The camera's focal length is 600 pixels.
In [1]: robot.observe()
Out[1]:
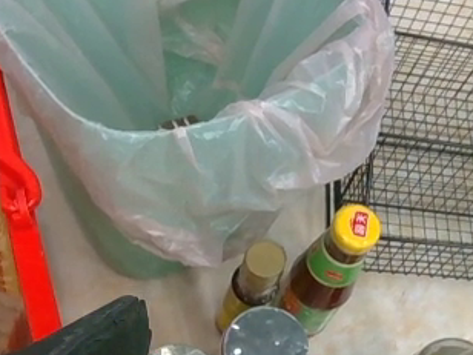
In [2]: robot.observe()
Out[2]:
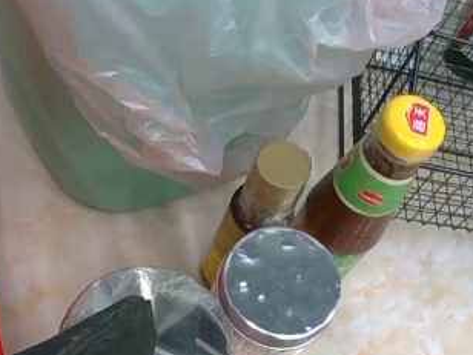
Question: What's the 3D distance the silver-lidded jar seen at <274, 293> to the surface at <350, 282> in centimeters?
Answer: 19.2 cm

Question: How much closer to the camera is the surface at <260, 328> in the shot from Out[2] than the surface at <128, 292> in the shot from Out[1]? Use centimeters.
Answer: 28.7 cm

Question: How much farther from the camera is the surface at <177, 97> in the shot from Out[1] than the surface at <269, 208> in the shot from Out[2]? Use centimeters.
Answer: 26.4 cm

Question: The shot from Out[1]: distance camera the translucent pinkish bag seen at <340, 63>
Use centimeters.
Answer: 36.2 cm

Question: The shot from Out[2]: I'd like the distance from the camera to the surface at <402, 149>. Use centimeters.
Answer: 28.5 cm

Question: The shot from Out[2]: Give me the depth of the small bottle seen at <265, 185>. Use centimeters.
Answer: 30.2 cm

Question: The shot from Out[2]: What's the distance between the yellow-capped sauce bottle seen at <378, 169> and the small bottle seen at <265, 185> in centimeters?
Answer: 5.9 cm

